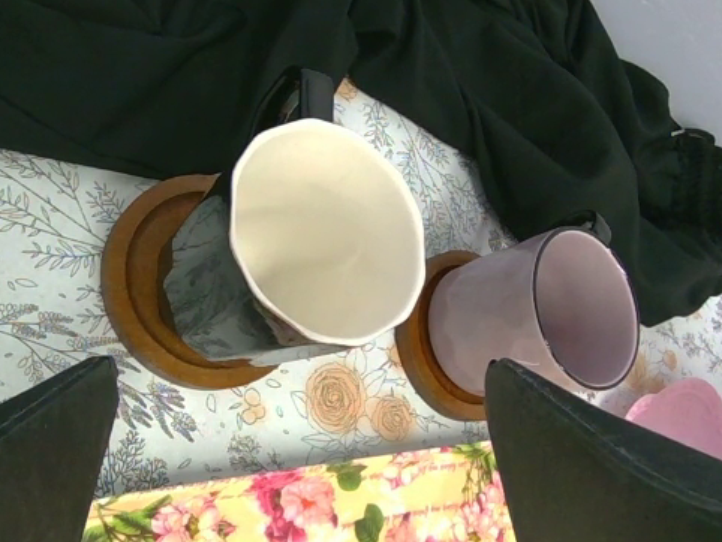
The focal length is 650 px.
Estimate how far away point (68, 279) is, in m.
0.294
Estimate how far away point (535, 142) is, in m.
0.446
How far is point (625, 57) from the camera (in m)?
0.542
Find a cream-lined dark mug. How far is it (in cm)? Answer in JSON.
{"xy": [292, 280], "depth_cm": 31.3}
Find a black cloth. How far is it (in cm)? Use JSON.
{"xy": [81, 44], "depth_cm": 29.1}
